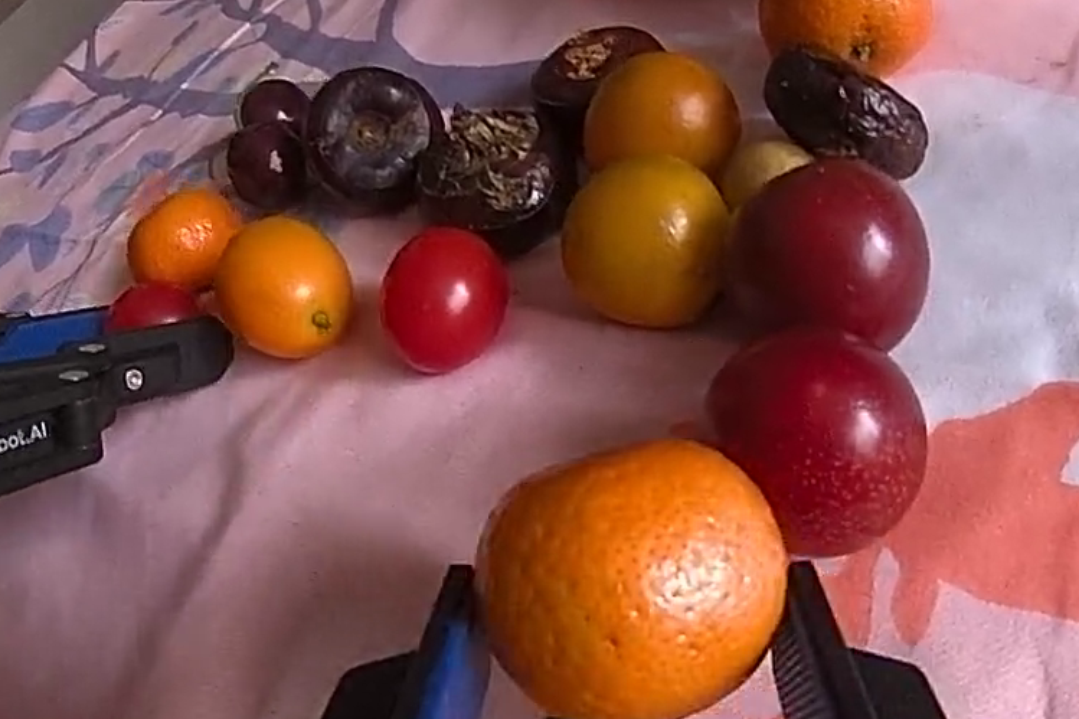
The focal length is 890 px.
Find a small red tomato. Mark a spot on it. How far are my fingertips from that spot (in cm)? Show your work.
Where the fingertips would meet: pixel (644, 610), depth ≈ 12.9 cm
Small red tomato: pixel (437, 304), depth ≈ 19.0 cm
Ahead = object depth − fingertip depth = 19.0 − 12.9 = 6.1 cm
Right of the fingertips ≈ -4.5 cm
Down from the fingertips ≈ -5.0 cm
Straight-line distance = √(ahead² + right² + down²) = √(6.1² + (-4.5)² + (-5.0)²) = 9.1 cm
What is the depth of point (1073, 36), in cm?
21.0
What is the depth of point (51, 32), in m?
1.059
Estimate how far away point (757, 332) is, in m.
0.168
